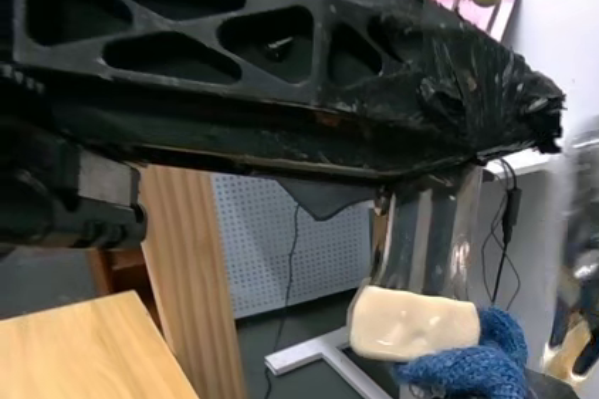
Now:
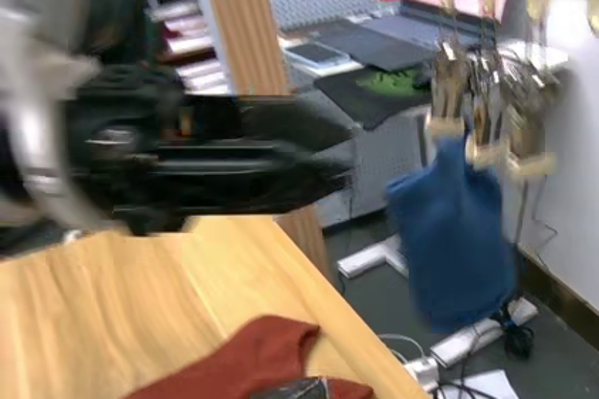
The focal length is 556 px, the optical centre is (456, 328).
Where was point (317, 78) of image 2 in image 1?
hidden
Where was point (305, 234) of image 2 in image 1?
[216, 370]
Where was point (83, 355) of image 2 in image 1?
out of view
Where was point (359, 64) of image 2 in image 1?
hidden
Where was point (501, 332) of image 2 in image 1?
out of view
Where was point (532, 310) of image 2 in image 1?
out of view
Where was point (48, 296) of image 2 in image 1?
out of view
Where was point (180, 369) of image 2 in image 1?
out of view
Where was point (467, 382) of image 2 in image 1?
out of view
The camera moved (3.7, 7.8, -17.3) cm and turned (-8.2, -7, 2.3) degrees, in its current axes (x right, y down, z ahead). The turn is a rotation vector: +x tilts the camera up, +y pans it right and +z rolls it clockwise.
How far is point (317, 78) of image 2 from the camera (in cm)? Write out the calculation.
Same point in image 1: hidden, so can't triangulate
Estimated depth ≈ 105.6 cm
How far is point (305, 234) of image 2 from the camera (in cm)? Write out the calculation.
Same point in image 1: (216, 370)
Lens distortion: small
Corrected for the turn = (216, 370) rotated by (8.2, 7, -2.3) degrees = (294, 298)
Shift in y = 298 - 234 = 64 px
Pixels from centre = 298 - 328 = -30 px
Depth = (focal length · move down - pixels from centre · move ahead) / shift = (556 · 7.8 - (-30) · (-17.3)) / 64 = (4336.8 - 519) / 64 = 3817.8 / 64 = 59.7 cm
